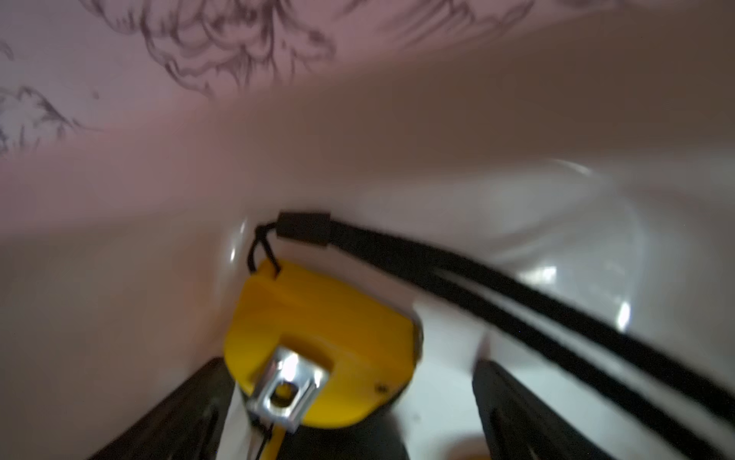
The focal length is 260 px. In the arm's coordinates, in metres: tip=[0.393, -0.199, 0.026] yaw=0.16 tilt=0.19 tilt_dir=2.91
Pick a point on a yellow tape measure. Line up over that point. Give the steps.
Yellow tape measure: at (318, 338)
Going straight down, the gripper lands at: (359, 372)
Error right in the image ≈ -0.009 m
Error up in the image ≈ 0.028 m
Image right, in the arm's axes = (cos(yaw), sin(yaw)) = (cos(0.16), sin(0.16)) = (0.987, 0.159)
Image up, in the arm's axes = (-sin(yaw), cos(yaw)) = (-0.159, 0.987)
Move = error right * image right + error up * image up = -0.009 * (0.987, 0.159) + 0.028 * (-0.159, 0.987) = (-0.013, 0.026) m
Target = tip + move = (0.393, -0.199) + (-0.013, 0.026) = (0.380, -0.173) m
Length of the move = sqrt((-0.013)^2 + 0.026^2) = 0.029 m
Lined up before moving (within 0.02 m)? 0.029 >= 0.02, so no
